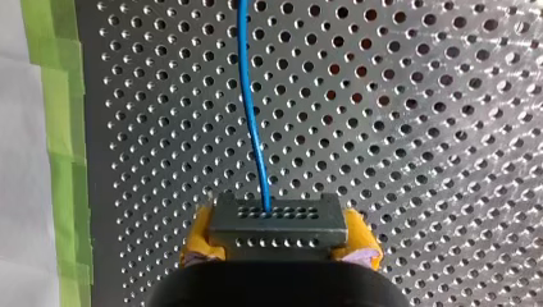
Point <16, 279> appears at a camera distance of 45.6 cm.
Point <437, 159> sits 30.3 cm from the camera.
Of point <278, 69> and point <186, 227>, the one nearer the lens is point <278, 69>.
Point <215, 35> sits 30.0 cm from the camera.
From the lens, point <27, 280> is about 45.1 cm away.
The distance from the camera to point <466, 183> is 30.6 cm.
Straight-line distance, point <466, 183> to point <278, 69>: 17.3 cm.
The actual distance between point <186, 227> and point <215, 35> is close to 18.2 cm.
